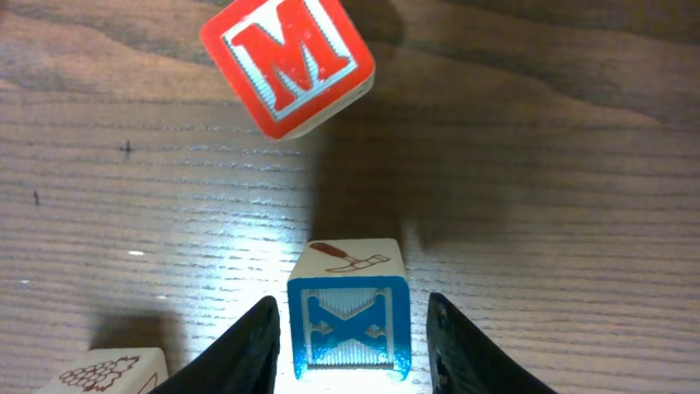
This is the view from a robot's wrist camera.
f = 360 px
Would you mind estimating how wide the blue-faced wooden cube is (millimetres)? Tell me briefly.
roughly 28 millimetres
Estimate the camera's range to the blue-faced wooden cube. Report lengths in millimetres. Tell me briefly.
Around 84 millimetres.
